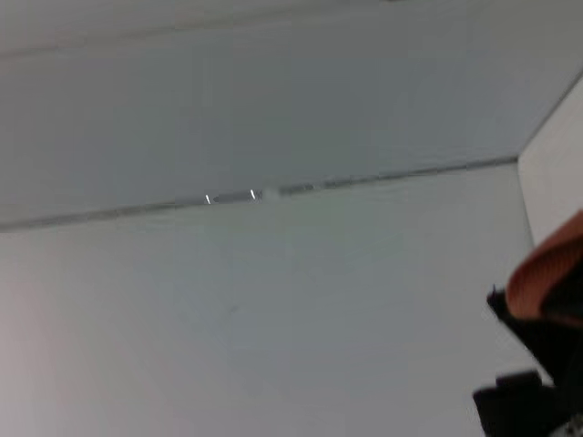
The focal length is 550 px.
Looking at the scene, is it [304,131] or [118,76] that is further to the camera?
[304,131]

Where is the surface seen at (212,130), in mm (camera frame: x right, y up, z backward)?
(-99, 104, -645)

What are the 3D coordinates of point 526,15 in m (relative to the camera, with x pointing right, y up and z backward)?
(0.198, 0.178, -0.484)

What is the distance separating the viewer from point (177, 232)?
0.856 m

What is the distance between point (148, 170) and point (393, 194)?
14.48 inches

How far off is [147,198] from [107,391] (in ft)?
0.934

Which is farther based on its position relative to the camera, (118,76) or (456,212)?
(456,212)

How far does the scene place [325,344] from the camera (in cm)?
79.4

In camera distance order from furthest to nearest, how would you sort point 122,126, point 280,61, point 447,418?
point 447,418, point 122,126, point 280,61

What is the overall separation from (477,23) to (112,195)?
1.820 ft

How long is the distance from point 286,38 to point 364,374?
1.604 ft

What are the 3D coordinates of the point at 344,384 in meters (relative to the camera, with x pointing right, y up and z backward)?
(0.066, -0.232, -0.777)

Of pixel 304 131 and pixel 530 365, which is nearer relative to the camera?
pixel 304 131

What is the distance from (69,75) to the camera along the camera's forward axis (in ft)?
1.745

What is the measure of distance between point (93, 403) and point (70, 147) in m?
0.372

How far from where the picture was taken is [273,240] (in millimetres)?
843

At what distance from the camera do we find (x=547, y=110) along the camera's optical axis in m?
0.673

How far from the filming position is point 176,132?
0.640 meters

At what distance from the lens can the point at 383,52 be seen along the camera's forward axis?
0.519 m

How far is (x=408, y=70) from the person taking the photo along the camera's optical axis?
0.554 meters

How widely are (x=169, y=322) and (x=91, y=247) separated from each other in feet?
0.575

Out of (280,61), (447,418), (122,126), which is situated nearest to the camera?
(280,61)

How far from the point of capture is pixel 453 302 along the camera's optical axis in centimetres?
80.2
